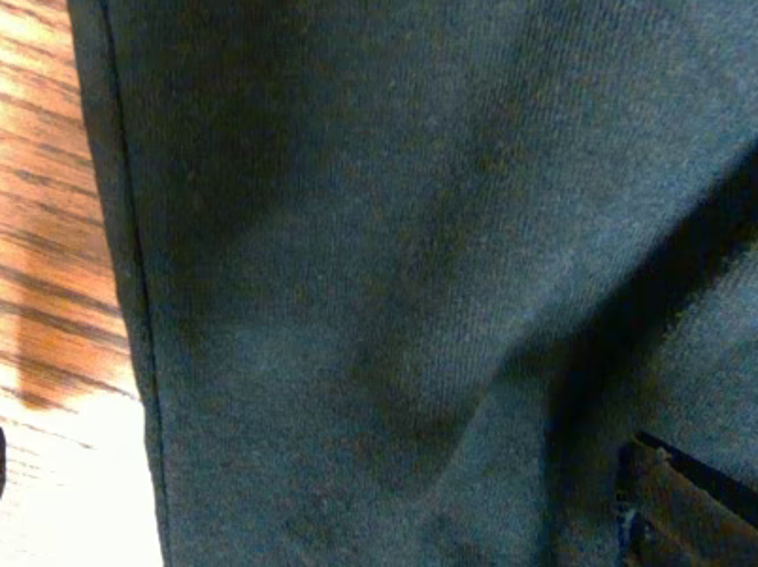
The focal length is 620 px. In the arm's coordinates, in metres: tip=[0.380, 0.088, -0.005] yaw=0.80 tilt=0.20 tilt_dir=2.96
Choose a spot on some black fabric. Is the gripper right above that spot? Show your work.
Black fabric: pixel (493, 117)
Going straight down, the gripper lands at: (297, 427)
Offset right in the image ≈ 0.027 m
Offset up in the image ≈ 0.051 m
Image right, in the arm's axes = (cos(yaw), sin(yaw)) = (cos(0.80), sin(0.80)) = (0.697, 0.717)
Image up, in the arm's axes = (-sin(yaw), cos(yaw)) = (-0.717, 0.697)
Move = offset right × image right + offset up × image up = 0.027 × (0.697, 0.717) + 0.051 × (-0.717, 0.697) = (-0.018, 0.055) m
Target = tip + move = (0.380, 0.088) + (-0.018, 0.055) = (0.362, 0.143) m
Distance to move = √((-0.018)² + 0.055²) = 0.058 m
Lined up (within 0.02 m)? 0.058 ≥ 0.02, so no
